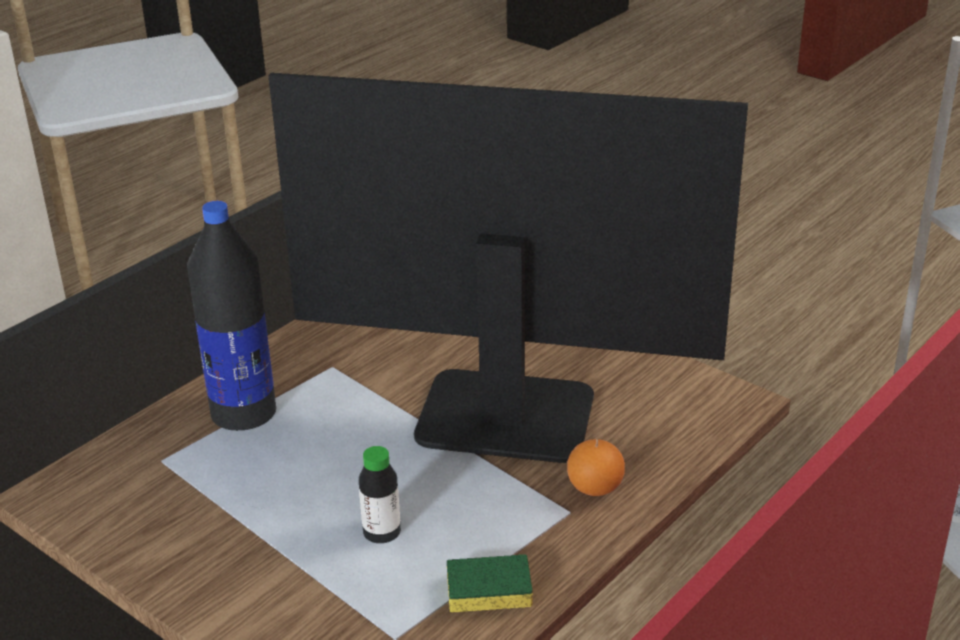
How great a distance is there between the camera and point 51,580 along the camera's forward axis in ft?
6.689

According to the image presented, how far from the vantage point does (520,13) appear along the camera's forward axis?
4.473 m

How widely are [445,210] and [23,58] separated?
6.433 feet

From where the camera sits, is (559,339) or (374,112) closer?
(374,112)

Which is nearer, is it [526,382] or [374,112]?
[374,112]

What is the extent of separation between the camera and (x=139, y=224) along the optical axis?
11.679 ft

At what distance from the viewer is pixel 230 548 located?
164.4cm

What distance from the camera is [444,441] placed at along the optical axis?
1786 mm

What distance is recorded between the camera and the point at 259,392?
1811 millimetres

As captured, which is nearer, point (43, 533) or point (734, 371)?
point (43, 533)

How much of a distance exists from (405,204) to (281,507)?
1.312ft

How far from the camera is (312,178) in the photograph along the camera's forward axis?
5.566 feet

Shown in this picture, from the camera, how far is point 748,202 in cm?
359.3

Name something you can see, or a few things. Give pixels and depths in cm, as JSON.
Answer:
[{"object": "bottle", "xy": [379, 497], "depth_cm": 160.3}]

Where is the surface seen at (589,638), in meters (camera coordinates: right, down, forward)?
(0.184, 0.534, 2.331)

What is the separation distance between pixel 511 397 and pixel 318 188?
14.28 inches

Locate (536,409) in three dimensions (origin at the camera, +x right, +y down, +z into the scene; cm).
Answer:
(7.5, 11.8, 183.9)

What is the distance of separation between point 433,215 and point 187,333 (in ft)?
1.855
